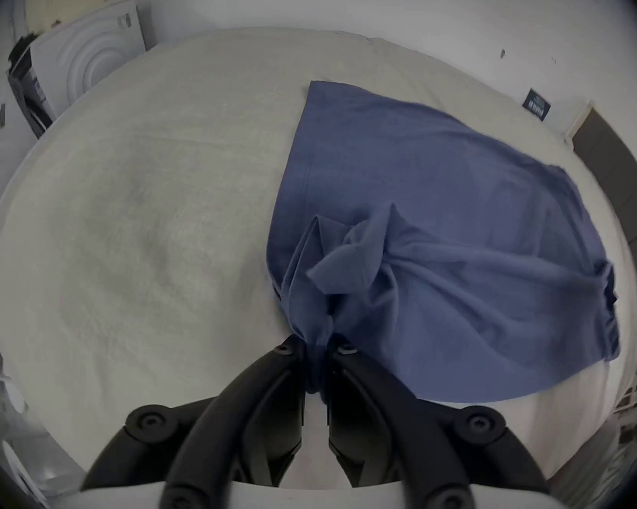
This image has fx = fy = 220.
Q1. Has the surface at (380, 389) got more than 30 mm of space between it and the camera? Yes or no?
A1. yes

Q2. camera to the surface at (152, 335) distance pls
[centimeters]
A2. 10.6 cm

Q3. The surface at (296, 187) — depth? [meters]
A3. 0.158 m

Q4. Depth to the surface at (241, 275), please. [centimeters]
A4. 13.0 cm

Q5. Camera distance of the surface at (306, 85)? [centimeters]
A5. 23.2 cm

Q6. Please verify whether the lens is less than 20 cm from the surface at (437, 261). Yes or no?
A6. yes

